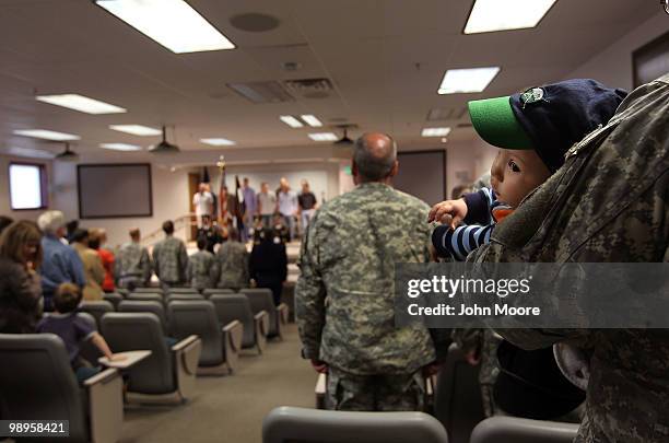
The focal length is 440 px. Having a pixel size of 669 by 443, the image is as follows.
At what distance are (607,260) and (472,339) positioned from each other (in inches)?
62.5

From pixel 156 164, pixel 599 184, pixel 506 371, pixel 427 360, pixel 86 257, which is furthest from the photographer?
pixel 156 164

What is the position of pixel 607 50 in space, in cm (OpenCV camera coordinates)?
(266, -166, 430)

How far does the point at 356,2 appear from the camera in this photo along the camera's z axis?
10.1ft

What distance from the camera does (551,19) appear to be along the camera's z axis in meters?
3.52

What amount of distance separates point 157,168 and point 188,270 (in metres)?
8.15

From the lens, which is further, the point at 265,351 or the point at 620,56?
the point at 265,351

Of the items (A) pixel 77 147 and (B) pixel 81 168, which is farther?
(B) pixel 81 168

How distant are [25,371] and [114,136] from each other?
7839mm

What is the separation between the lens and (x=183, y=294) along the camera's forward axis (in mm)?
4812

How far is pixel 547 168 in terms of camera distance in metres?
0.60

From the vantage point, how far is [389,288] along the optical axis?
68.1 inches

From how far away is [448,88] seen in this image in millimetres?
5863

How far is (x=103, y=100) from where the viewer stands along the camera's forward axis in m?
5.89

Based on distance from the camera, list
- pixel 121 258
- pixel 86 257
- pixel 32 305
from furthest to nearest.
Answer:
pixel 121 258 → pixel 86 257 → pixel 32 305

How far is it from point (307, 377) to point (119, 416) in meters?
2.03

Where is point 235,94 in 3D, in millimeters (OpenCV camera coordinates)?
(-1322, -1694, 5895)

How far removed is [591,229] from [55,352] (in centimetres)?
259

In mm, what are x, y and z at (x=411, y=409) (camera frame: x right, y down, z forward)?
(316, 770, 1807)

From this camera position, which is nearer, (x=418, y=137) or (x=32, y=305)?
(x=32, y=305)

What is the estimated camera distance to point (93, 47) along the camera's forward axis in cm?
386

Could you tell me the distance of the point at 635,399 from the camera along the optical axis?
52 centimetres

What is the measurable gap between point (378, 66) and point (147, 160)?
10788 mm
